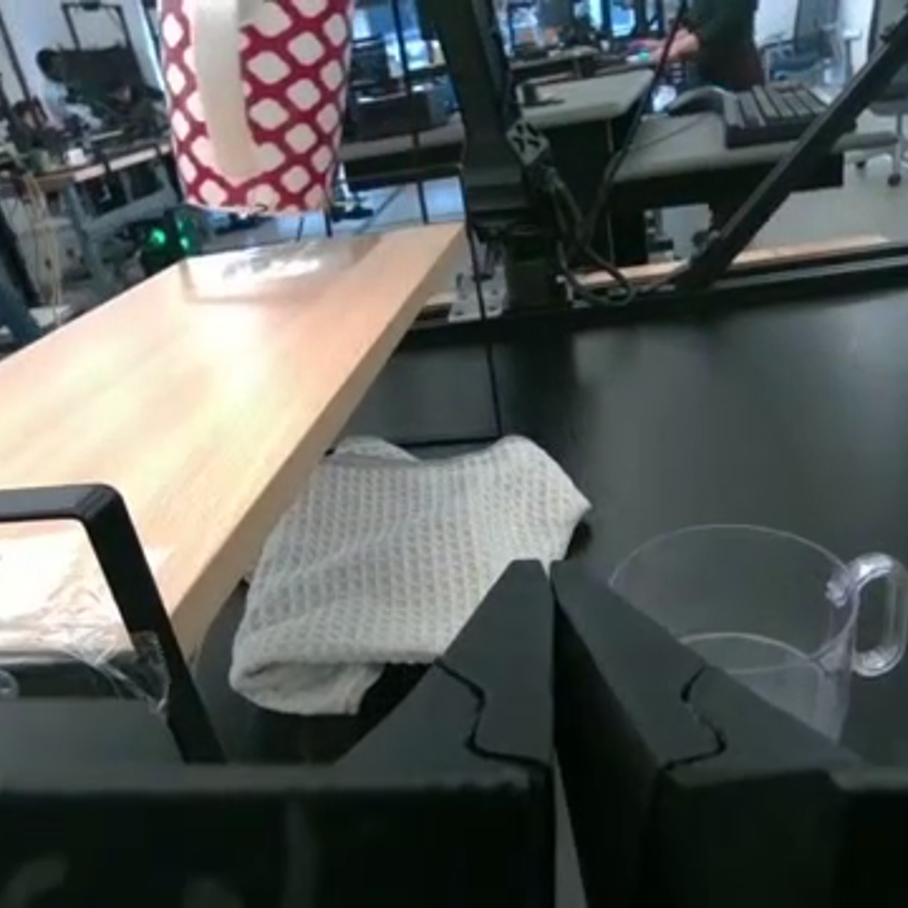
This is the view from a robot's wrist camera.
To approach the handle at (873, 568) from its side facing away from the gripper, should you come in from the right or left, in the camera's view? right
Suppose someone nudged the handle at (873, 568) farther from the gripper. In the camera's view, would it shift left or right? right
